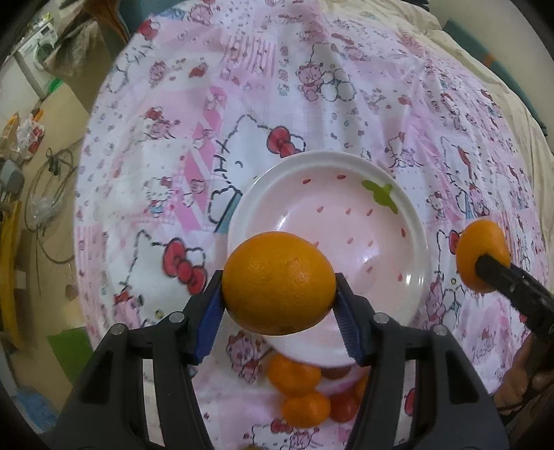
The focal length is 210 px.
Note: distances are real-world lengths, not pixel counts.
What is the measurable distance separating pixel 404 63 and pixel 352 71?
0.142 meters

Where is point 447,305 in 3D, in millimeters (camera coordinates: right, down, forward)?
(208, 102, 186)

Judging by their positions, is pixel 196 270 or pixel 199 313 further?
pixel 196 270

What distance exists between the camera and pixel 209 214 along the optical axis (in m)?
0.181

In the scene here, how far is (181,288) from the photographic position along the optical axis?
15.1 centimetres

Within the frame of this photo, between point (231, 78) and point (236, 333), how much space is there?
0.282m

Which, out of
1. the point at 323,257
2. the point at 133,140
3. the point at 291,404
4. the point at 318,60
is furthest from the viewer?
the point at 318,60

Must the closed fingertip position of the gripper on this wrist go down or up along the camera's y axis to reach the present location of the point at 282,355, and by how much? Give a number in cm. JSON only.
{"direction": "down", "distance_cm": 7.4}

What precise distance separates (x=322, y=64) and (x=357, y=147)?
0.152 metres

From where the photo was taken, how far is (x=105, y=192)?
0.577 ft

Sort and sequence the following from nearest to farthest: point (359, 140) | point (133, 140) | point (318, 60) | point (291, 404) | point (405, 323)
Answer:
point (291, 404) < point (405, 323) < point (133, 140) < point (359, 140) < point (318, 60)

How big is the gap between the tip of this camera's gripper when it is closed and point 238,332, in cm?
7.2

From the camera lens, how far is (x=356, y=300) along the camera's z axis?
8.8 centimetres

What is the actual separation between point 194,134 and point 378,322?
0.697 ft

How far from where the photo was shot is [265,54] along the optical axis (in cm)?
25.1

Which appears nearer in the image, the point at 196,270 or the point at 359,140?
the point at 196,270

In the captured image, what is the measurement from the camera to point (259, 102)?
227mm

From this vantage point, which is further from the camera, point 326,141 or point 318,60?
point 318,60

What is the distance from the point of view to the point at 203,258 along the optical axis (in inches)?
6.60

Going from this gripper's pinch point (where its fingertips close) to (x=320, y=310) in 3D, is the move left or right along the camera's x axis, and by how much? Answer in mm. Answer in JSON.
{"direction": "right", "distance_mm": 20}

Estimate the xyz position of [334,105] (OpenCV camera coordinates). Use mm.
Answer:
(71, -150, 237)

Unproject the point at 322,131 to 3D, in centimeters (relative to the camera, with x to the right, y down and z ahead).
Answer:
(5.1, -10.6, 22.9)

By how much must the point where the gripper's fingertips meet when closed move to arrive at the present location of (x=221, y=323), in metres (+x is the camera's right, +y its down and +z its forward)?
(-0.047, 0.049, 0.027)

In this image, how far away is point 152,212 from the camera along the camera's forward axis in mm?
158

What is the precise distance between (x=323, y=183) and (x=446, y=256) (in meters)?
0.182

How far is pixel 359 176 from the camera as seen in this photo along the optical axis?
20.9cm

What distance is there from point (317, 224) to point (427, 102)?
34.8 cm
